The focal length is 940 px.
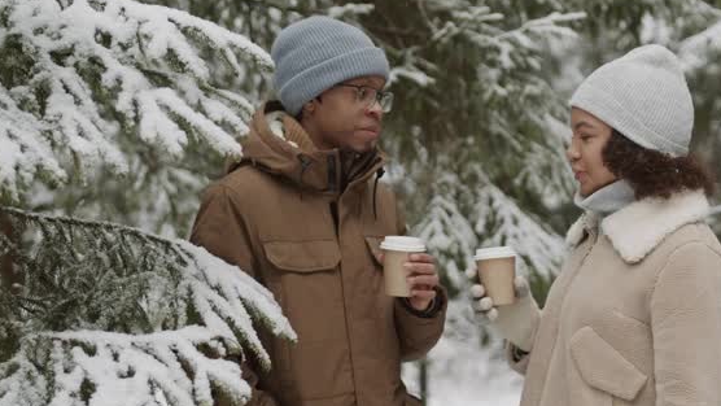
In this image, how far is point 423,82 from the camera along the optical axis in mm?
5042

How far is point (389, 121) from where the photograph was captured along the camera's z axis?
5.74m

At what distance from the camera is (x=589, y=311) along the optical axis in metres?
2.60

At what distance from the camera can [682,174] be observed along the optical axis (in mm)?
2613

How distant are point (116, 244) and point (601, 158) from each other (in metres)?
1.39

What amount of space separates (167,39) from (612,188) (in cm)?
131

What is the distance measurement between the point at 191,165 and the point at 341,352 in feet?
11.1

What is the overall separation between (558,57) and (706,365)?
8690 mm

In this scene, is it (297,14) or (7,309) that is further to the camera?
(297,14)

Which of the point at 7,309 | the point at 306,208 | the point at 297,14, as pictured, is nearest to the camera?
the point at 7,309

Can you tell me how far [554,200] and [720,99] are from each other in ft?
21.2

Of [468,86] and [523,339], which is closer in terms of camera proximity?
[523,339]

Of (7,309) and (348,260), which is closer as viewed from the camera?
(7,309)

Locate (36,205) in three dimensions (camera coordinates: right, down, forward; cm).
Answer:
(-176, 1, 511)

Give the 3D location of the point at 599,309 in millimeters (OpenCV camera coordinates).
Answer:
(657, 292, 2577)

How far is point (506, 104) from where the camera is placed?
563cm

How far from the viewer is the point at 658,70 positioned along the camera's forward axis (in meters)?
2.65

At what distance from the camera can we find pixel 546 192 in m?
6.01

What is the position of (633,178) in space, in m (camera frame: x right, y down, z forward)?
(0.77, -0.07, 2.64)

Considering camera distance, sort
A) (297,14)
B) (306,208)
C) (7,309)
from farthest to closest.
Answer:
(297,14), (306,208), (7,309)

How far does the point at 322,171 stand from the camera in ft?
9.45

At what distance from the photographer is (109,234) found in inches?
105

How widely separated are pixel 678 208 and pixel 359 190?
39.8 inches
